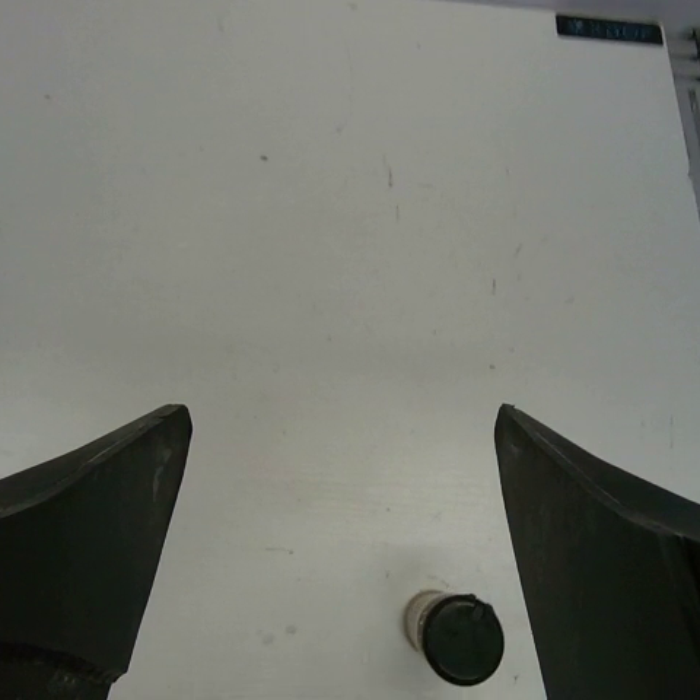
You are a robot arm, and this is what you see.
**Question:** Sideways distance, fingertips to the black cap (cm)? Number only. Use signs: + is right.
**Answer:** 5.4

